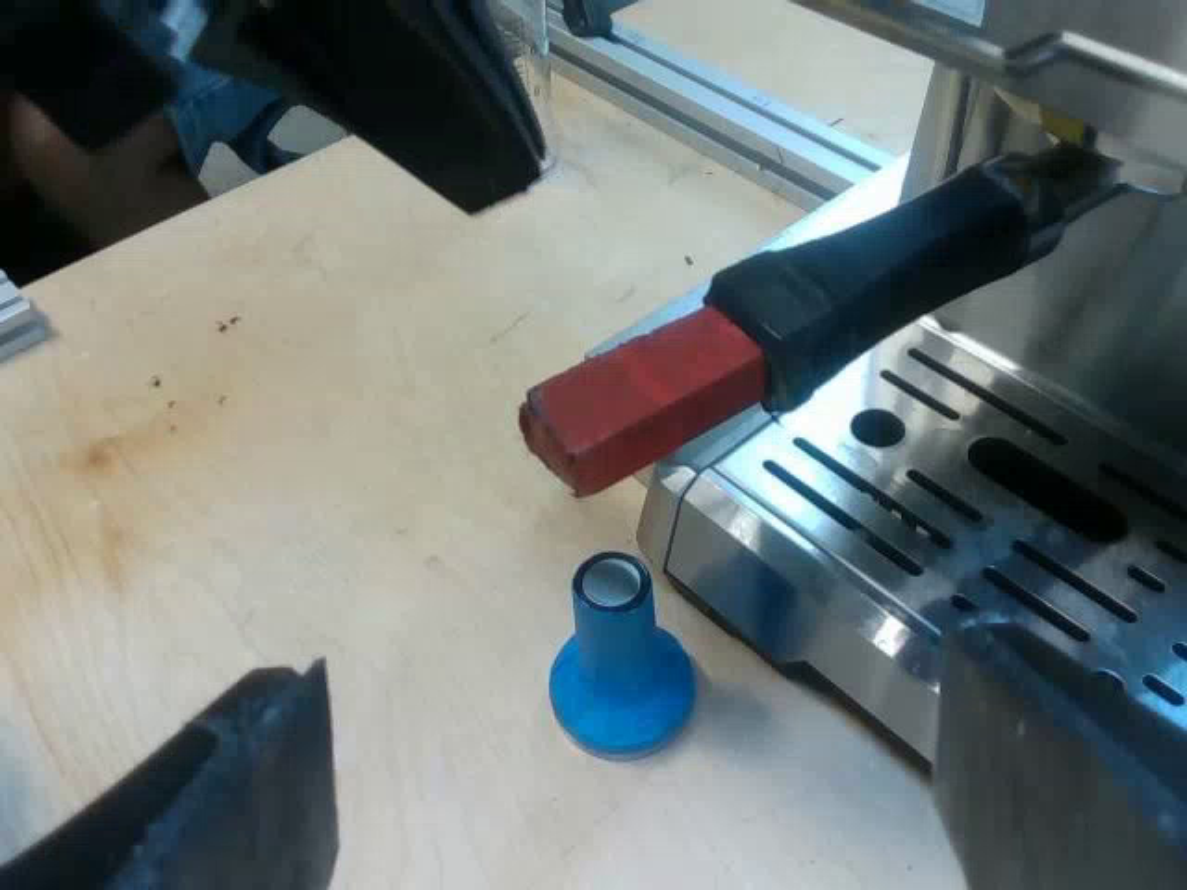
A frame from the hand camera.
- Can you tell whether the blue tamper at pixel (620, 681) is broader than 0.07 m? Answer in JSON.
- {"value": false}
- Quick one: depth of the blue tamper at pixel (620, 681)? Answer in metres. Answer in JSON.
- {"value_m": 0.368}
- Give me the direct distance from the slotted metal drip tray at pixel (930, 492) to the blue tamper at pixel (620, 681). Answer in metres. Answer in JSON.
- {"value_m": 0.122}
